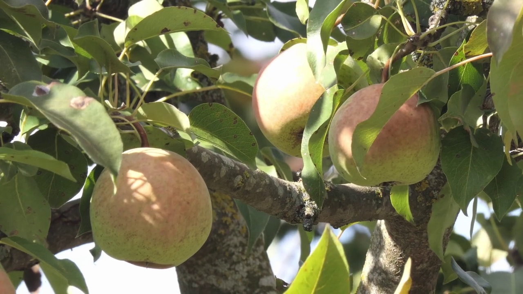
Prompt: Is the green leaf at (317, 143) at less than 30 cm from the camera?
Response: no

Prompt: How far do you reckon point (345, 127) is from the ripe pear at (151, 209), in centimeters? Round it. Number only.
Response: 12

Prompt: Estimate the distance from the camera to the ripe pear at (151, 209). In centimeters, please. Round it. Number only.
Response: 50

